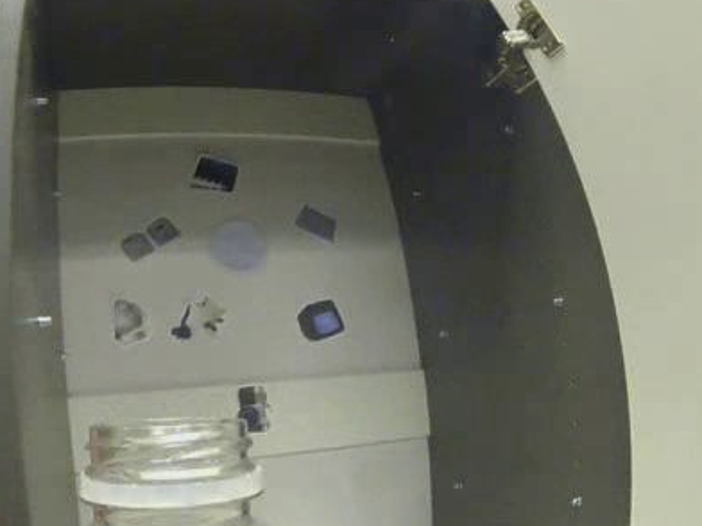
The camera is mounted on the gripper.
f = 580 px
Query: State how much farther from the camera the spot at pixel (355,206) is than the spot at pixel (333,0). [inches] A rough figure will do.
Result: 8
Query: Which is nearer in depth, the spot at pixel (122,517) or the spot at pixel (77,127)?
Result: spot at pixel (122,517)
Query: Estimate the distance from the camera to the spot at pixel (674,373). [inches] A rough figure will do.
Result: 13
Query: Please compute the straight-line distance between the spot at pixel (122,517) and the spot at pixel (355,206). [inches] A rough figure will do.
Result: 23
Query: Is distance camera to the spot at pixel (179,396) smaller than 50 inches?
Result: Yes
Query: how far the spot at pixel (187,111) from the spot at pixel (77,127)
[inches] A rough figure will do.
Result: 5
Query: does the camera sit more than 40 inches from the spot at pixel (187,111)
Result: No
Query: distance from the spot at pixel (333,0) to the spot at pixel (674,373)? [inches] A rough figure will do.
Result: 16
